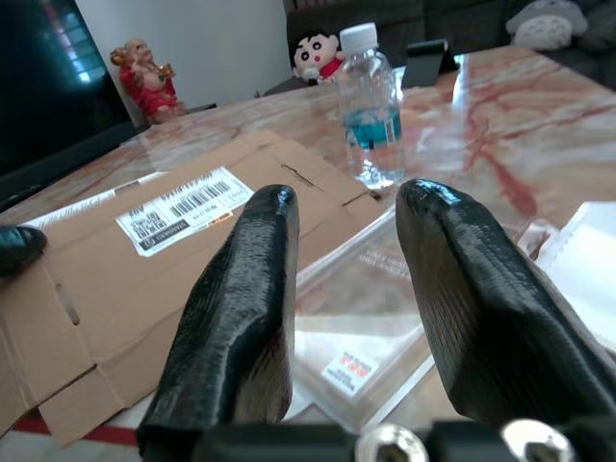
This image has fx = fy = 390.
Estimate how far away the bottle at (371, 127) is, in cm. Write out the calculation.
Physical span ≈ 13.4 cm
Opposite edges: (357, 25), (380, 187)
Span in the image = √((380 − 357)² + (187 − 25)²) = 164 px
Depth = focal length × physical span / span in the image = 390 × 13.4 / 164 = 31.9 cm
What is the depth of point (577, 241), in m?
0.207
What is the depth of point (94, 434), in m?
0.197
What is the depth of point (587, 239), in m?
0.207
